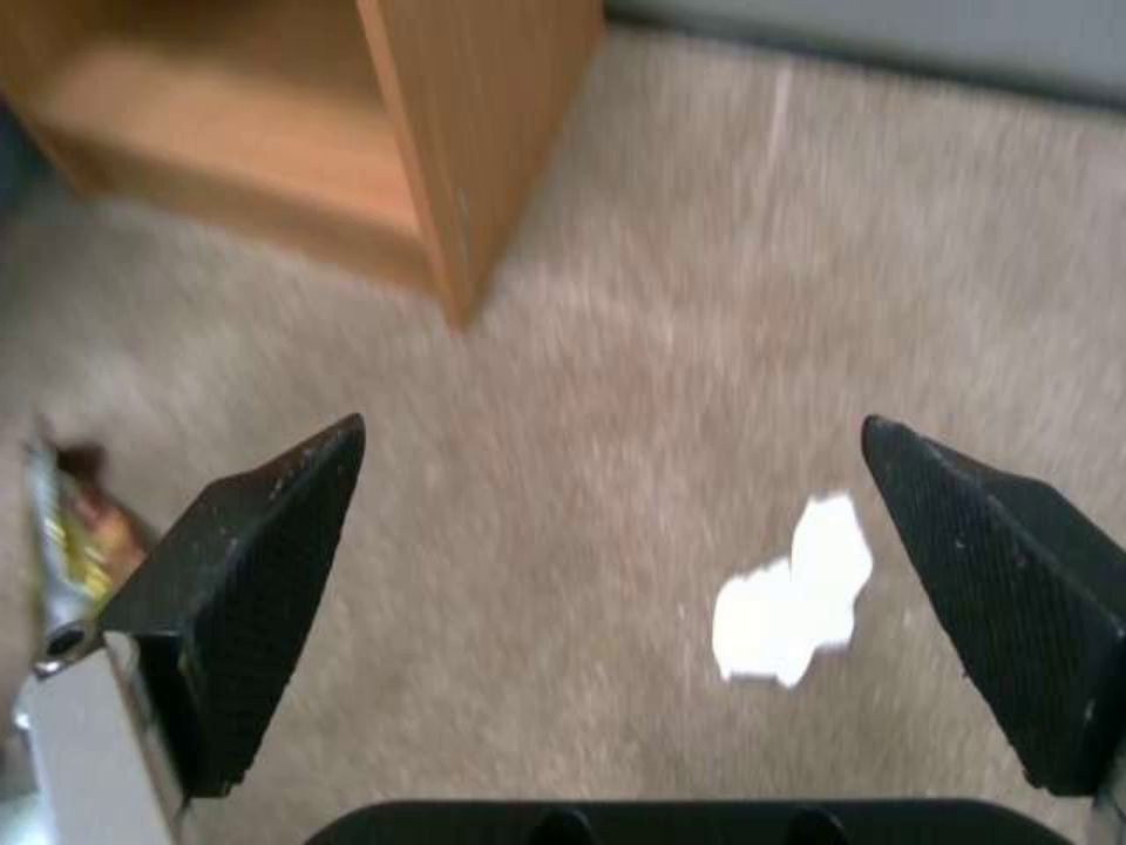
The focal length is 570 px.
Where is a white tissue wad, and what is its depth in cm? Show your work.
Pixel: (791, 594)
Edges: (722, 676), (864, 536)
Apparent size = sqrt((864 - 722)^2 + (676 - 536)^2) = 199 px
Actual size ≈ 10.9 cm
Distance = focal length * actual size / apparent size = 570 * 10.9 / 199 = 31.2 cm
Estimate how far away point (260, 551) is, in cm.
8.0
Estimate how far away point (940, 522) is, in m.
0.096
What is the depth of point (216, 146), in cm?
43.8
